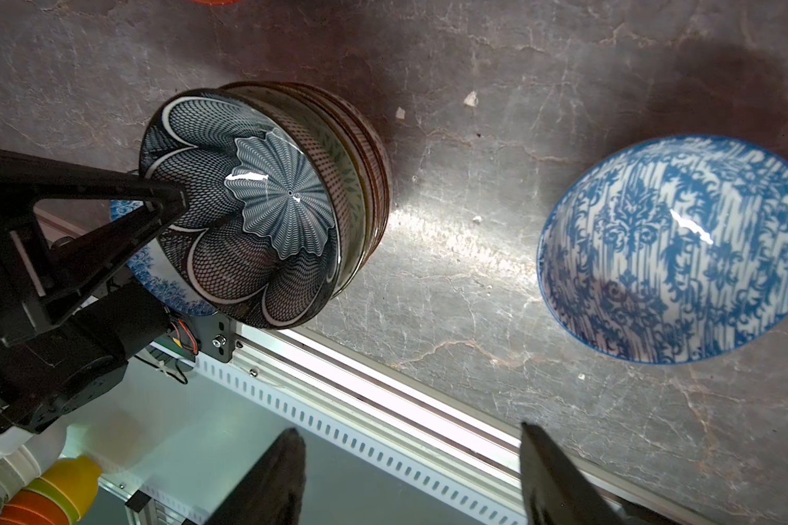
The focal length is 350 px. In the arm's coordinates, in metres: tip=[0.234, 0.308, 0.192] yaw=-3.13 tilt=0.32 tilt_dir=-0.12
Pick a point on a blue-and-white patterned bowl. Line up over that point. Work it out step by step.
Blue-and-white patterned bowl: at (682, 240)
Where the gripper would land: (487, 220)
Offset right in the picture ≈ 0.115 m
Offset up in the picture ≈ 0.005 m (measured in the arm's xy plane; from this camera angle, the point appears below the landing spot)
Picture right, in the arm's axes = (cos(yaw), sin(yaw)) = (cos(-3.13), sin(-3.13)) = (-1.000, -0.012)
Picture up, in the arm's axes = (-sin(yaw), cos(yaw)) = (0.012, -1.000)
Move = offset right × picture right + offset up × picture up = 0.115 × (-1.000, -0.012) + 0.005 × (0.012, -1.000) = (-0.115, -0.006) m
Goal = tip + move = (0.234, 0.308) + (-0.115, -0.006) = (0.119, 0.302) m
Distance to move = √((-0.115)² + (-0.006)²) = 0.115 m
Lined up before moving (within 0.02 m)? 0.115 ≥ 0.02, so no
